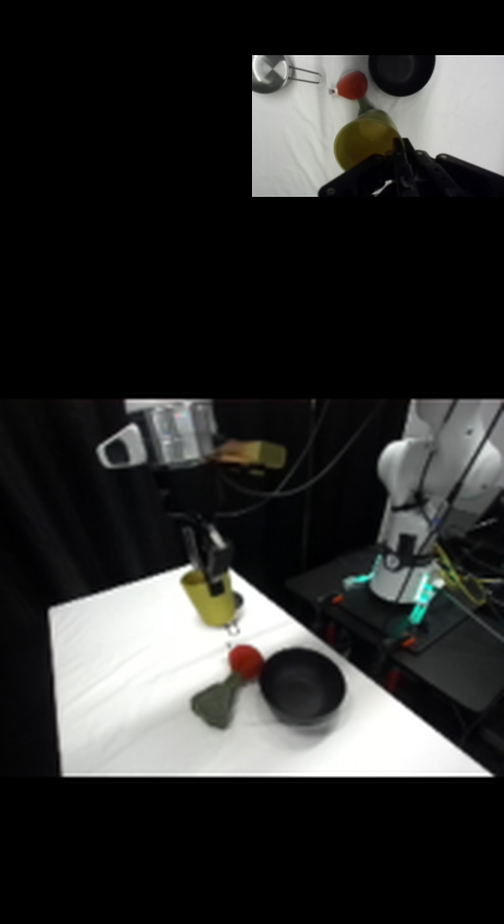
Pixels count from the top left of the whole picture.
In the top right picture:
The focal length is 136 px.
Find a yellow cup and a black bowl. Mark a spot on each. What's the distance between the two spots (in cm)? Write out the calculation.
Yellow cup: pixel (362, 144), depth ≈ 20.8 cm
Black bowl: pixel (402, 73), depth ≈ 41.5 cm
Offset in the image plane ≈ 21.4 cm
Depth offset = 41.5 - 20.8 = 20.7 cm
Distance = sqrt(offset in the image plane^2 + depth offset^2) = sqrt(21.4^2 + 20.7^2) = 29.8 cm
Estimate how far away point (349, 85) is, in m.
0.35
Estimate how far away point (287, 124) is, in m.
0.42
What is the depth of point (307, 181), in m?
0.48
